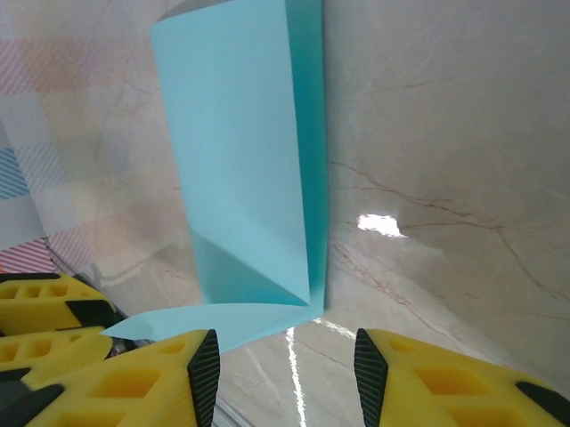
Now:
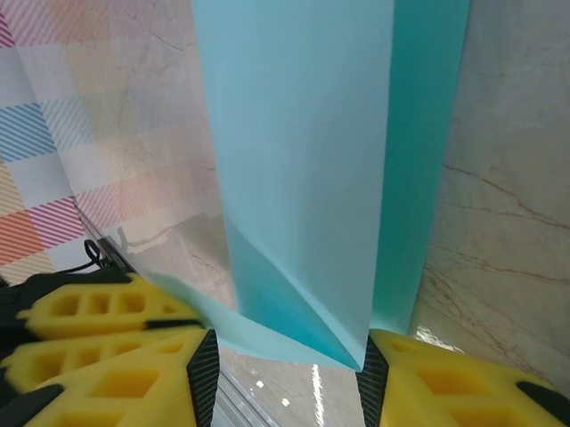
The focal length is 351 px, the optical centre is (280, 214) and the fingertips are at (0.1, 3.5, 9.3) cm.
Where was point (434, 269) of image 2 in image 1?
[335, 238]
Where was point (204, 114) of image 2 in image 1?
[169, 145]
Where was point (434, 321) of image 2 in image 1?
[341, 278]
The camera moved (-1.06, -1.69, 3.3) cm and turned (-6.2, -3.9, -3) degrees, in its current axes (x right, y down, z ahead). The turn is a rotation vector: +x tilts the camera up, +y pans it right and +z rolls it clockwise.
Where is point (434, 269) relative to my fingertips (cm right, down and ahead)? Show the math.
Match in image 1: (335, 238)
Lens distortion: small
With the camera's turn undone = (335, 238) rotated by (6.2, 3.9, 3) degrees = (359, 204)
Parallax in x = 359 − 434 = -75 px
Pixels from centre = 359 − 280 = 79 px
Depth = (focal length × move right − pixels from centre × move ahead) ÷ parallax = (351 × (-1.06) − 79 × 3.3) ÷ (-75) = (-372.06 − 260.7) ÷ (-75) = -632.76 ÷ (-75) = 8.4 cm
Right of the camera = (x − centre x) × depth ÷ focal length = (434 − 280) × 8.4 ÷ 351 = 3.7 cm
Down from the camera = (y − centre y) × depth ÷ focal length = (269 − 214) × 8.4 ÷ 351 = 1.3 cm
From the fingertips = (right, down, depth) − fingertips = (3.7, 1.3, 8.4) − (0.1, 3.5, 9.3) = (3.6, -2.2, -0.9) cm
Would the fingertips close on that exact spot? no
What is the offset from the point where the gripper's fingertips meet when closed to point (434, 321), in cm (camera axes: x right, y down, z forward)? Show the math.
Match in image 1: (341, 278)
Lens distortion: small
With the camera's turn undone = (341, 278) rotated by (6.2, 3.9, 3) degrees = (362, 244)
Parallax in y = 244 − 321 = -77 px
Pixels from centre = 244 − 214 = 30 px
Depth = (focal length × move down − pixels from centre × move ahead) ÷ parallax = (351 × (-1.69) − 30 × 3.3) ÷ (-77) = (-593.19 − 99) ÷ (-77) = -692.19 ÷ (-77) = 9.0 cm
Right of the camera = (x − centre x) × depth ÷ focal length = (434 − 280) × 9.0 ÷ 351 = 3.9 cm
Down from the camera = (y − centre y) × depth ÷ focal length = (321 − 214) × 9.0 ÷ 351 = 2.7 cm
From the fingertips = (right, down, depth) − fingertips = (3.9, 2.7, 9.0) − (0.1, 3.5, 9.3) = (3.8, -0.8, -0.3) cm
Would the fingertips close on that exact spot? maybe
